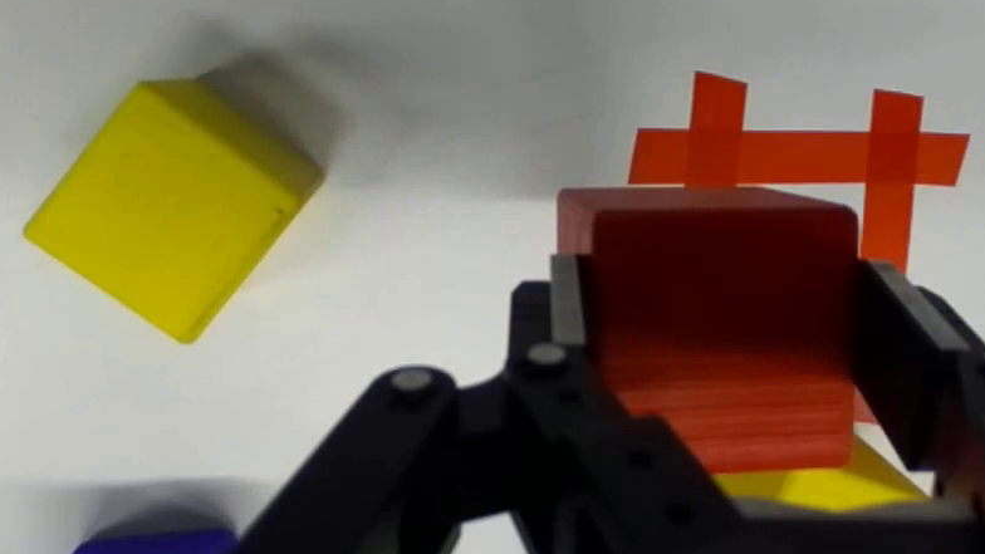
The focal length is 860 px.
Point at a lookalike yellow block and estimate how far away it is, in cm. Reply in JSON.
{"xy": [167, 211], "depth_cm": 21.5}
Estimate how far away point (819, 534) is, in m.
0.088
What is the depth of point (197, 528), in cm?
27.9
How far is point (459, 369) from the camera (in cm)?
28.4
